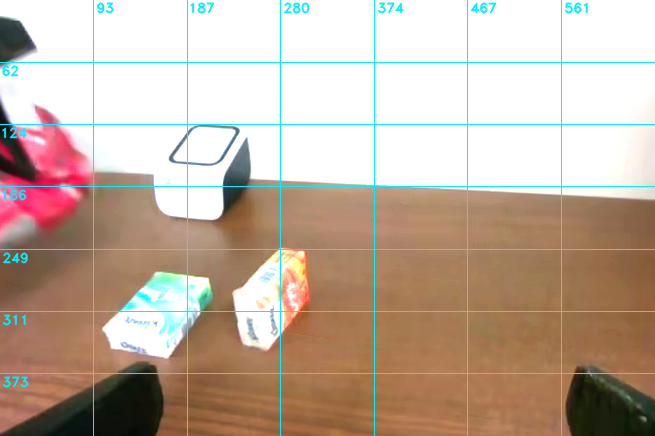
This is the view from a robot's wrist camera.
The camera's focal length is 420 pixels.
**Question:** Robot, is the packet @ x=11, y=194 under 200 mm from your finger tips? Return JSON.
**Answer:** {"answer": false}

